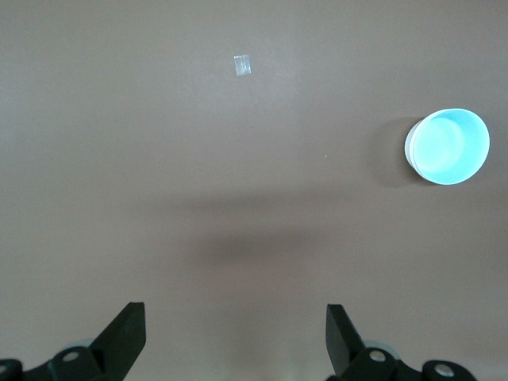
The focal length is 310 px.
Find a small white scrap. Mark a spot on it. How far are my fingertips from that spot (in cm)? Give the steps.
Where the fingertips would meet: at (237, 310), depth ≈ 16.4 cm
Small white scrap: at (242, 63), depth ≈ 50.8 cm
Forward = object depth - fingertip depth = 50.8 - 16.4 = 34.4 cm
Right of the fingertips ≈ -1.3 cm
Down from the fingertips ≈ -27.8 cm
Total distance = √(forward² + right² + down²) = √(34.4² + (-1.3)² + (-27.8)²) = 44.2 cm
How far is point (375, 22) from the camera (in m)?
0.494
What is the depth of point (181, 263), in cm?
58.8
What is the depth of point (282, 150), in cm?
53.9
